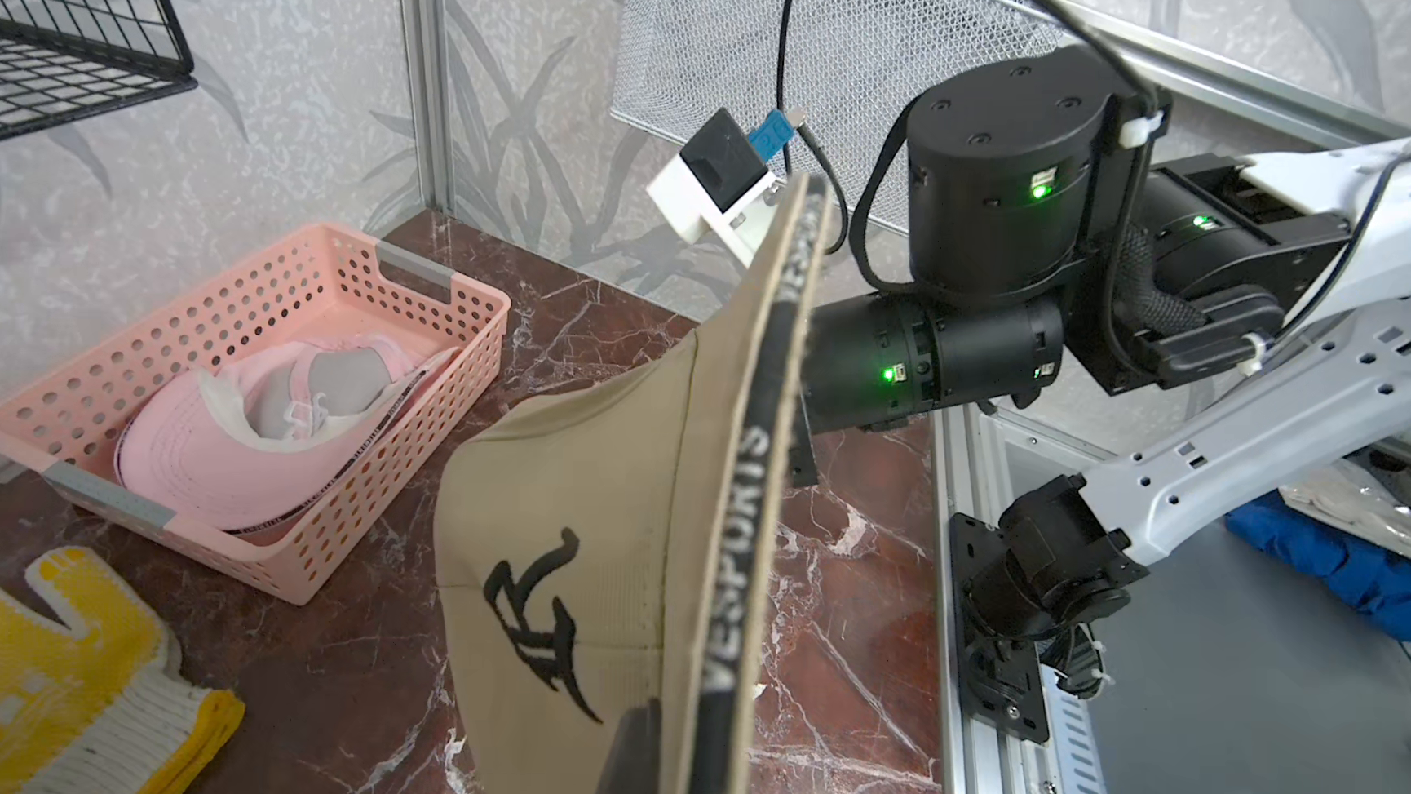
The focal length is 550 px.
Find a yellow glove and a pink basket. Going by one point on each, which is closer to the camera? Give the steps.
Yellow glove: at (54, 730), depth ≈ 30.2 cm
Pink basket: at (310, 289), depth ≈ 54.3 cm
Comparison: 30.2 < 54.3
Answer: yellow glove
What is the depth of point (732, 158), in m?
0.23
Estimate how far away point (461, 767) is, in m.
0.35
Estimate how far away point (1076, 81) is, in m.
0.18
